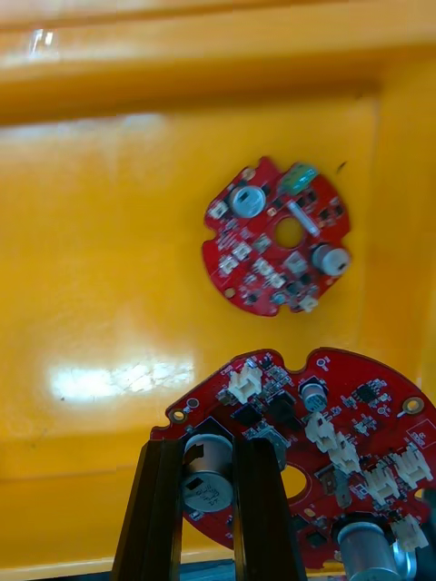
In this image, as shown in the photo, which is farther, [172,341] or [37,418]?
[37,418]

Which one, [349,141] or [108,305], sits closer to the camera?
[349,141]

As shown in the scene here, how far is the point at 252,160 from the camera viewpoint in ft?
0.658

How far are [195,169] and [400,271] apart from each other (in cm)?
13.1

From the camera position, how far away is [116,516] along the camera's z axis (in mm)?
259

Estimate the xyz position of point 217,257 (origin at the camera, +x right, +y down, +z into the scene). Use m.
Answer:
(0.005, -0.014, 0.207)

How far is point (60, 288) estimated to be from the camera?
8.86 inches

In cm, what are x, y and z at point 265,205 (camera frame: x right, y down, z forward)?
(3.2, -4.3, 20.4)

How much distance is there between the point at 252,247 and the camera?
8.22 inches

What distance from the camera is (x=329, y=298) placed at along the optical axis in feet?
0.779

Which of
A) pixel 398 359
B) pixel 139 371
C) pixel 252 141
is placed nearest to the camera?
pixel 252 141

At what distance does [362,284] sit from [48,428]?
0.824 ft

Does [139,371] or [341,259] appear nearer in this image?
[341,259]

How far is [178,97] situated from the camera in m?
0.184

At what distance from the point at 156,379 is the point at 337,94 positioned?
0.212 m

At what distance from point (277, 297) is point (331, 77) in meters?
0.120

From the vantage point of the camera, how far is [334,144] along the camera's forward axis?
7.87 inches

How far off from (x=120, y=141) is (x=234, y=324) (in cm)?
13.3

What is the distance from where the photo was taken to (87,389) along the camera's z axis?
0.844ft

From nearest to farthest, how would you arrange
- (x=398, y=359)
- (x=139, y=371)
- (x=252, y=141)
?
(x=252, y=141) < (x=398, y=359) < (x=139, y=371)

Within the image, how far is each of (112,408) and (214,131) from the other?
204 millimetres

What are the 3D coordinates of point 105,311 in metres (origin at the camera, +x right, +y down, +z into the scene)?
(-0.068, 0.020, 0.233)

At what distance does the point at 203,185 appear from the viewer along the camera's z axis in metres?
0.205
